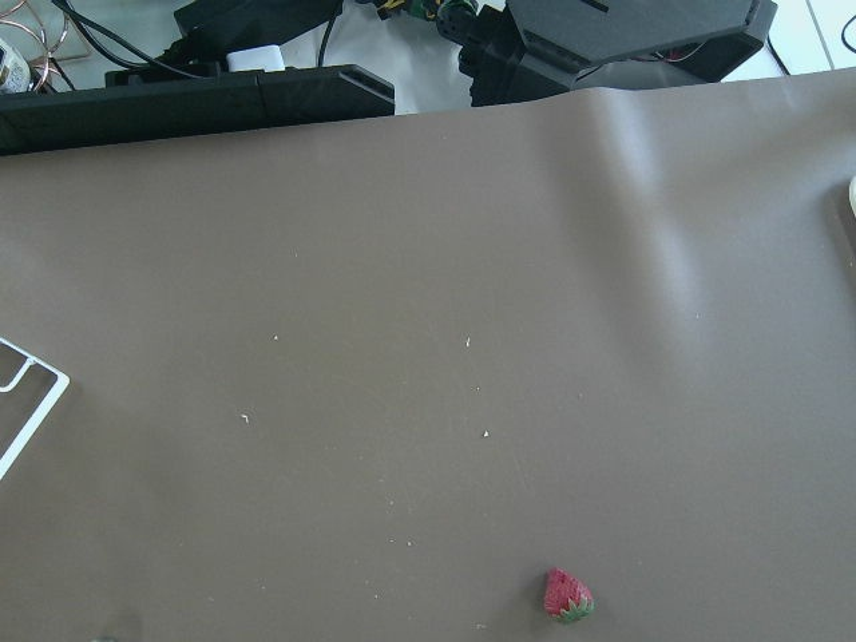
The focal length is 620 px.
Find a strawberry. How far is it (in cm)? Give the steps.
Pixel: (567, 595)
Edges: (548, 612), (579, 581)
Span in pixels = sqrt((579 - 548)**2 + (612 - 581)**2) = 44 px
True span ~ 3.0 cm
Distance from the camera = focal length * true span / span in pixels = 620 * 3.0 / 44 = 42.3 cm
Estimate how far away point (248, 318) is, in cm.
47.2
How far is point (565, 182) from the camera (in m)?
0.526
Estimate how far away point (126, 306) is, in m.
0.465
